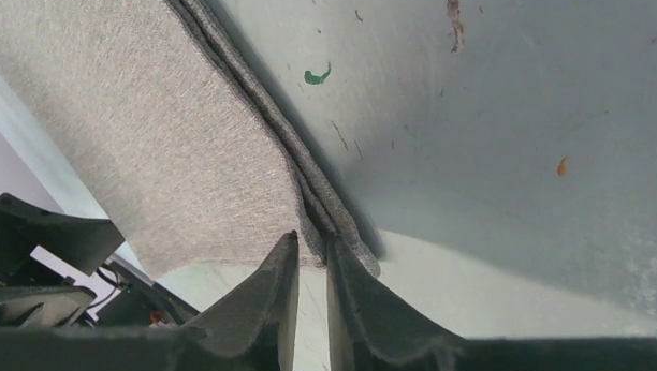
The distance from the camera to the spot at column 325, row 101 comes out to 12.6 cm.
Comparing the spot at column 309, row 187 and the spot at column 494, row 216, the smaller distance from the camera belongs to the spot at column 494, row 216.
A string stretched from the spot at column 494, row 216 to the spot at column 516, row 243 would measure 0.9 cm.
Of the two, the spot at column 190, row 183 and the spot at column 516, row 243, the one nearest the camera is the spot at column 516, row 243.
